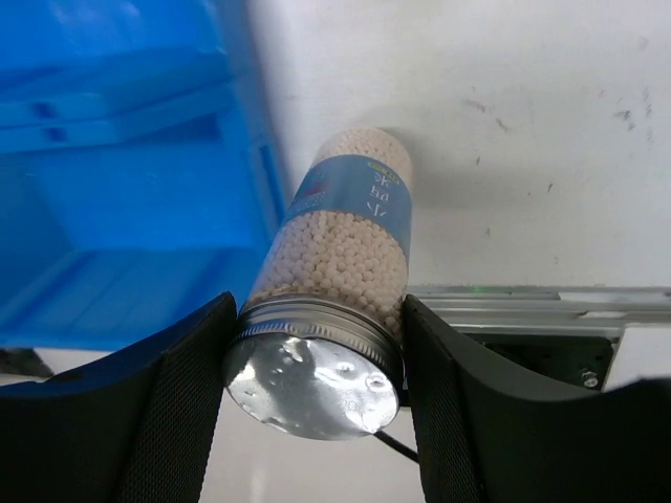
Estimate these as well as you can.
How wide must the gripper open to fit around the jar at (320, 316)?
0.052 m.
Say which is more distant from the camera: the jar at (320, 316) or the blue bin at (143, 199).
The blue bin.
I want to know how far the jar at (320, 316) is from the blue bin at (143, 199).
0.272 m.
